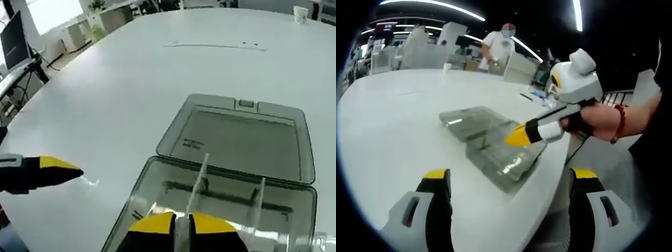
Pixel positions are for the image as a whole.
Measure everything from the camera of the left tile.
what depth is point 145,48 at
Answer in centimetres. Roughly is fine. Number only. 52
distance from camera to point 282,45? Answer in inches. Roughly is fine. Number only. 15
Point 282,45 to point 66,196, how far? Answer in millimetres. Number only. 595
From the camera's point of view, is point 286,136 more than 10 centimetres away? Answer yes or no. yes
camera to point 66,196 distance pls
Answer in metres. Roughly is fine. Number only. 0.21
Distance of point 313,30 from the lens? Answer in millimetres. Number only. 472
